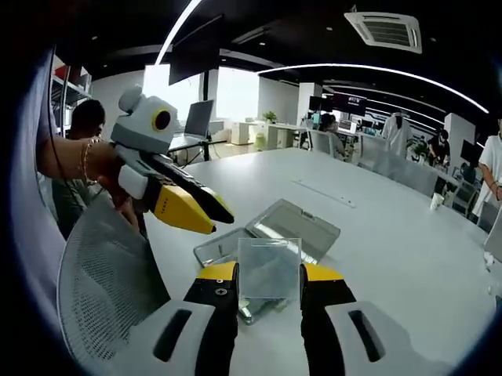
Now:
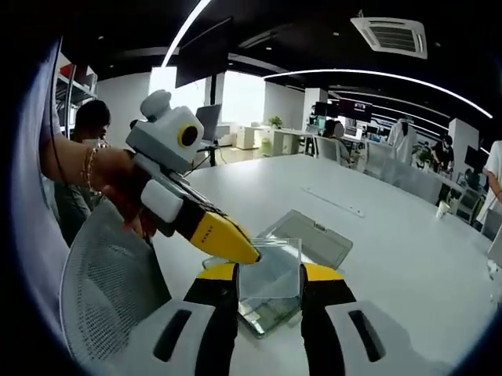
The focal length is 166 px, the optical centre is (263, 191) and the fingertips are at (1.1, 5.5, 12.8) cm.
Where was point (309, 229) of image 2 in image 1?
[297, 216]
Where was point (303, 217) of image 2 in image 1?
[291, 205]
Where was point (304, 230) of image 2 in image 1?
[293, 218]
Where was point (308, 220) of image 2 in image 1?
[296, 208]
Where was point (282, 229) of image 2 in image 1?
[272, 218]
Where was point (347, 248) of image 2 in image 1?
[335, 236]
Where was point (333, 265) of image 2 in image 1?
[321, 253]
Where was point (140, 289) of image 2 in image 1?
[136, 283]
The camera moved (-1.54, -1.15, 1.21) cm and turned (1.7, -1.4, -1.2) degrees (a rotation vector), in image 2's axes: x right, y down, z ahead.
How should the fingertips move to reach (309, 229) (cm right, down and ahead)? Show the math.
Match in image 1: (297, 216)
Lens distortion: small
Without the rotation = (297, 216) rotated by (-1.7, 1.4, 1.2) degrees = (301, 222)
Disparity in x = 301 − 309 = -8 px, too small to triangulate
Estimated depth ≈ 33.3 cm
Right of the camera ≈ 9.7 cm
Down from the camera ≈ 8.0 cm
Offset = (right, down, depth) − fingertips = (9.7, 8.0, 33.3) − (1.1, 5.5, 12.8) = (8.6, 2.5, 20.5) cm
Would closing now pinch that exact spot? no
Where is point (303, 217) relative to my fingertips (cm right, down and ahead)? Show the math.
Match in image 1: (291, 205)
Lens distortion: small
Without the rotation = (291, 205) rotated by (-1.7, 1.4, 1.2) degrees = (295, 211)
Disparity in x = 295 − 303 = -8 px, too small to triangulate
Estimated depth ≈ 35.9 cm
Right of the camera ≈ 8.8 cm
Down from the camera ≈ 5.8 cm
Offset = (right, down, depth) − fingertips = (8.8, 5.8, 35.9) − (1.1, 5.5, 12.8) = (7.7, 0.3, 23.1) cm
Would closing now pinch that exact spot? no
